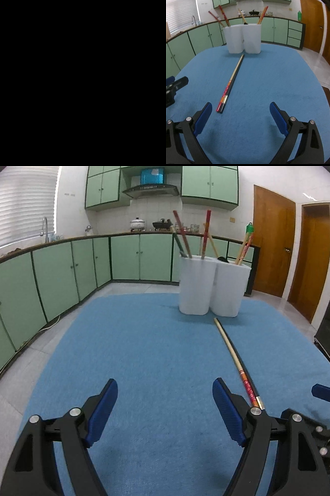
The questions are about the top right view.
Which has the lower depth value, point 201,116 or the blue mat located at 272,78? Format: JSON
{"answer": "point 201,116"}
I want to know how far point 264,31 is from the camera. [mm] Format: JSON
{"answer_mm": 1656}
Measure how far point 202,46 and point 201,116 are from each other. [mm] Format: JSON
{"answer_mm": 1659}
